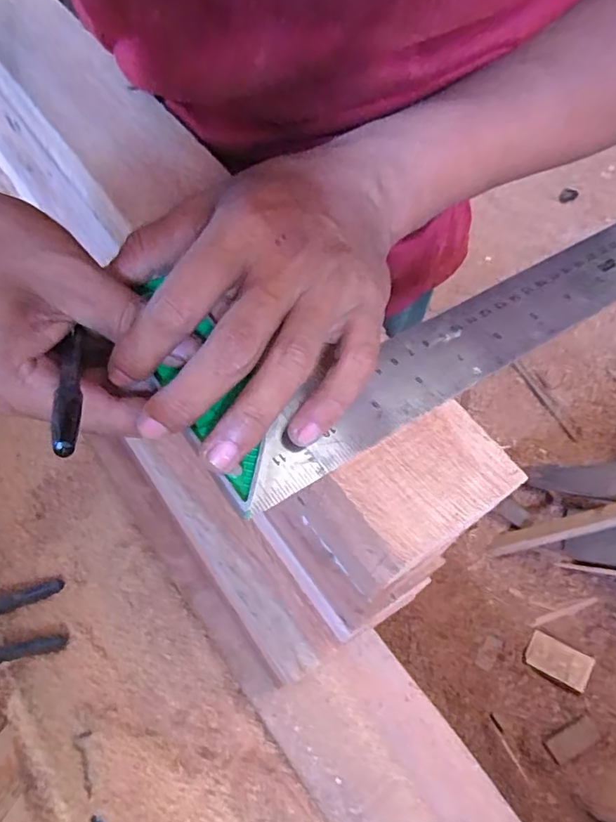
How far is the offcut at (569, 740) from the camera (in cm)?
102.6
